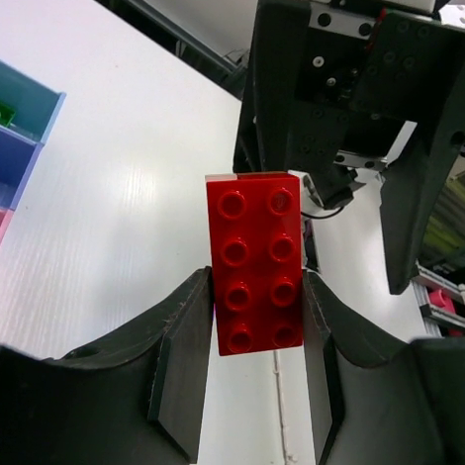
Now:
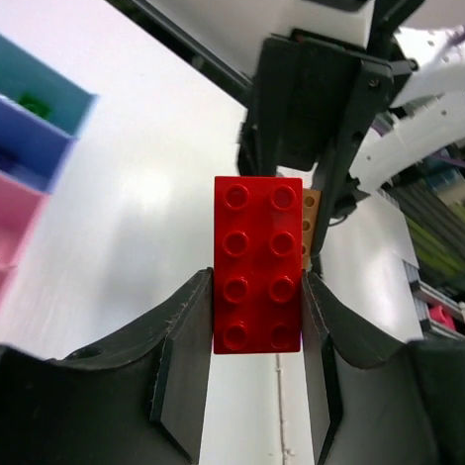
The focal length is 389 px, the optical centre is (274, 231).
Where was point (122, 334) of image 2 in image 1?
on the gripper
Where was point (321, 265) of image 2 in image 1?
[316, 254]
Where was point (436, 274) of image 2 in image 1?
[433, 251]
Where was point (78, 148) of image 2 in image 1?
[48, 154]
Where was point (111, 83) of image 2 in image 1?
[83, 77]
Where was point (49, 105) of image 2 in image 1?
[12, 107]
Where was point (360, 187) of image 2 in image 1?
[357, 178]
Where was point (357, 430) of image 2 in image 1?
on the gripper
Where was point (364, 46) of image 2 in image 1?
moved
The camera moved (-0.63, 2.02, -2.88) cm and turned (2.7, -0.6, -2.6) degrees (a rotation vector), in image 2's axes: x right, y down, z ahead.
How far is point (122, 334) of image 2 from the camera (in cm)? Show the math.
Same point in image 1: it moves with the camera, so can't triangulate
Estimated depth ≈ 8.6 cm
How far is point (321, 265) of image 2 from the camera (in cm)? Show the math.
Same point in image 1: (316, 254)
Lens distortion: small
Corrected for the turn = (316, 254) rotated by (-2.7, 0.6, 2.6) degrees = (319, 274)
Disparity in y = 274 - 265 = 9 px, too small to triangulate
Estimated depth ≈ 73.8 cm
